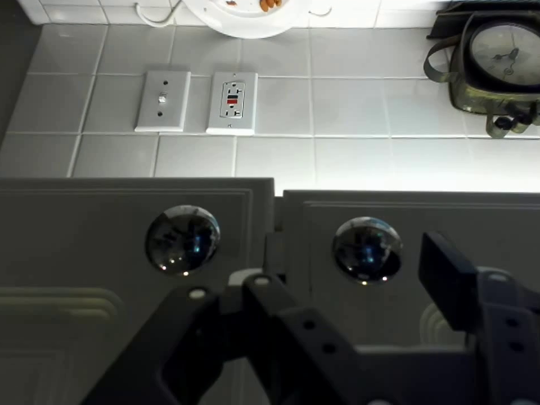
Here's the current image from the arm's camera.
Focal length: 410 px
Prompt: What's the distance from my viewpoint to pixel x=83, y=145?
A) 57.5 cm
B) 97.8 cm
Response: A

Prompt: Estimate the distance between the camera and pixel x=162, y=134.
A) 58.2 cm
B) 35.8 cm
Response: A

Prompt: Which would the camera see as farther away: pixel x=383, y=41 or pixel x=423, y=160?
A) pixel x=383, y=41
B) pixel x=423, y=160
Response: A

Prompt: Quick one: depth of pixel x=278, y=66?
A) 200.6 cm
B) 63.9 cm
C) 113.2 cm
Response: B

Prompt: which is nearer, pixel x=502, y=335 or pixel x=129, y=266
A) pixel x=129, y=266
B) pixel x=502, y=335
Response: B

Prompt: Based on this photo, what's the distance between pixel x=423, y=160 and pixel x=162, y=134?
A) 66.0 cm
B) 36.4 cm
Response: B

